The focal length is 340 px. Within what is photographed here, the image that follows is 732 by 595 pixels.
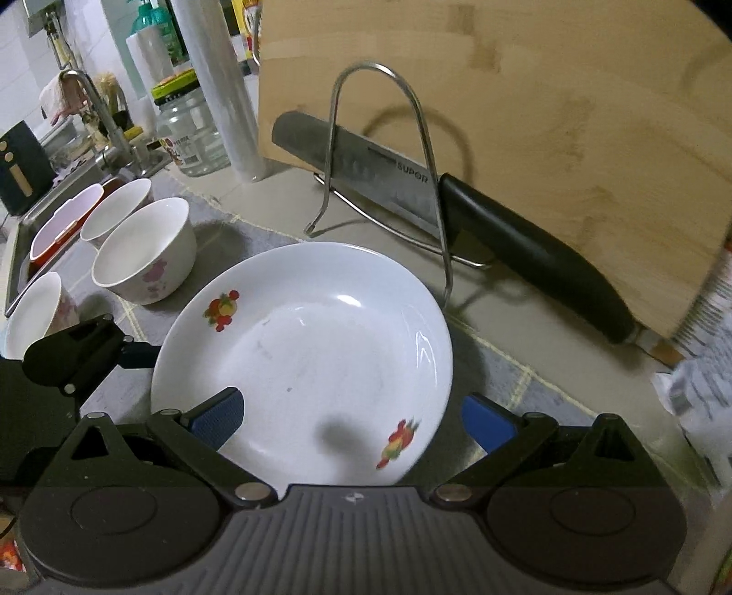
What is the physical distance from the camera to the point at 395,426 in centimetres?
17.0

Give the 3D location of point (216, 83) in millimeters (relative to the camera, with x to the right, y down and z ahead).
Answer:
(-144, -240, 275)

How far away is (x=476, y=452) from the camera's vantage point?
0.543ft

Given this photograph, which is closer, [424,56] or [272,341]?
[424,56]

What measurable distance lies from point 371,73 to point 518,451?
0.219m

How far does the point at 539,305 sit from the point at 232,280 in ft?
0.719

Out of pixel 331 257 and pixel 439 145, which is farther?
pixel 331 257

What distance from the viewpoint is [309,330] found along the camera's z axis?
0.740 ft

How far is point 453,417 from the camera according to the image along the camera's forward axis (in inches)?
7.06

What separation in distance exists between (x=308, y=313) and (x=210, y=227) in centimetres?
17.9

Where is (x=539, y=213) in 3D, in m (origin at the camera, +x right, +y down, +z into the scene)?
(0.098, -0.053, 0.156)

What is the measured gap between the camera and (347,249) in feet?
0.734

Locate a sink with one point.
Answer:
(60, 196)

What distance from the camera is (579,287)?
0.138 metres

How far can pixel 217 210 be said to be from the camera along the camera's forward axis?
344 millimetres

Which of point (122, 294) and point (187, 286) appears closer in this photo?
point (122, 294)

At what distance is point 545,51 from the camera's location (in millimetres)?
110

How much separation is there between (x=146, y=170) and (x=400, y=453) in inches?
24.99
